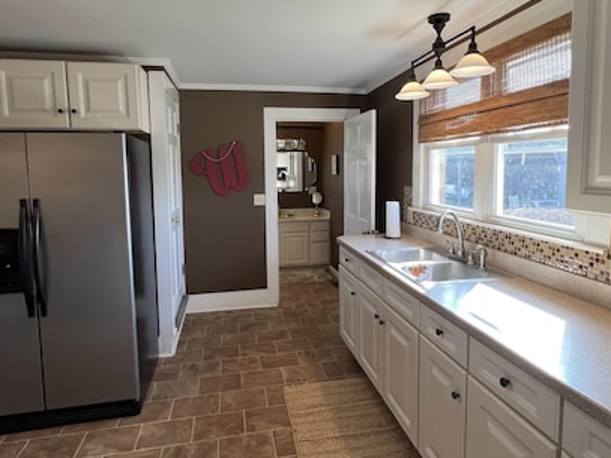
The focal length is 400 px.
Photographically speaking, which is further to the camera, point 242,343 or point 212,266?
point 212,266

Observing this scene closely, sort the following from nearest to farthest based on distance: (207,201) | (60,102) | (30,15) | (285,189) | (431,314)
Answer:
(431,314) → (30,15) → (60,102) → (207,201) → (285,189)

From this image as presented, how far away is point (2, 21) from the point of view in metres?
2.17

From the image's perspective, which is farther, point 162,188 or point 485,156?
point 162,188

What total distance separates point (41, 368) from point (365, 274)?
6.55 feet

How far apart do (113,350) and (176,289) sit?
110 cm

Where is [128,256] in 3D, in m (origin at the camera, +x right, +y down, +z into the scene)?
(-1.05, 0.15, 2.38)

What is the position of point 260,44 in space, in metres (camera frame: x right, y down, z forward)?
(-0.31, -1.28, 2.63)

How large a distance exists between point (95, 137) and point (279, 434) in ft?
6.51

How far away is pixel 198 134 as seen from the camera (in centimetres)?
392

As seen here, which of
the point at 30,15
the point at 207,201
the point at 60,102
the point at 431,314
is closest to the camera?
the point at 431,314

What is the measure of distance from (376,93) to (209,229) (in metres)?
2.20

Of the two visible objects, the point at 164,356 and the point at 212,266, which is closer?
the point at 164,356

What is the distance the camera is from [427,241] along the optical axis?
9.84 feet

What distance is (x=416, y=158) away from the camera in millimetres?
3116

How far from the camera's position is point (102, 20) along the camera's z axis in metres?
2.17

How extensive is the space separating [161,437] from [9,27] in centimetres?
253

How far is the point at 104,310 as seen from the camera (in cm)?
240

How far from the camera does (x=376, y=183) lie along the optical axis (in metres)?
3.72

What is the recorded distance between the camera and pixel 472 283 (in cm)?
194

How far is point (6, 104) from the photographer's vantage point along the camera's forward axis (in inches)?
98.8

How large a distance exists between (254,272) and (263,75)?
1996 mm

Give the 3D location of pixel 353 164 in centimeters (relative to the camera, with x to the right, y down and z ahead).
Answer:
(48, -66, 393)
